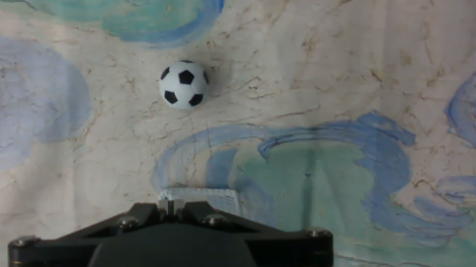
please estimate depth for the soccer ball at [183, 83]
Round it. 12 inches.
Does the soccer ball at [183, 83] have a width larger than 2 inches? (yes/no) No.
